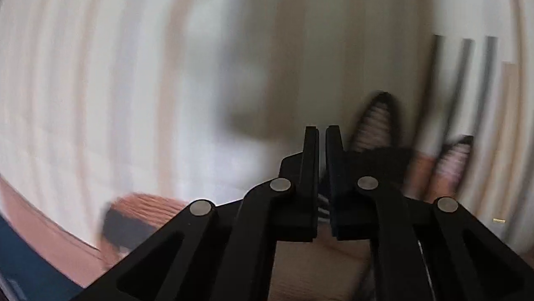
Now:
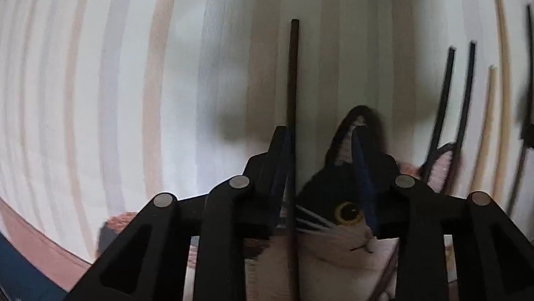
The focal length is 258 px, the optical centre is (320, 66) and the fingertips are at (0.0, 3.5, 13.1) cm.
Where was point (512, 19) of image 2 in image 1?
[529, 18]
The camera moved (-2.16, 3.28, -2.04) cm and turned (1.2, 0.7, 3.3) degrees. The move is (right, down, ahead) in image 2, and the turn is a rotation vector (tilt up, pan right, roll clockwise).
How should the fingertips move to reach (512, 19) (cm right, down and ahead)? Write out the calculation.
In image 1: (529, 18)
Lens distortion: too large to triangulate
Depth by eye ≈ 17.8 cm
Right of the camera ≈ 17.0 cm
Down from the camera ≈ -4.1 cm
Offset = (right, down, depth) − fingertips = (17.0, -4.1, 17.8) − (0.0, 3.5, 13.1) = (17.0, -7.6, 4.7) cm
If I closed now, would that point be between the fingertips? no
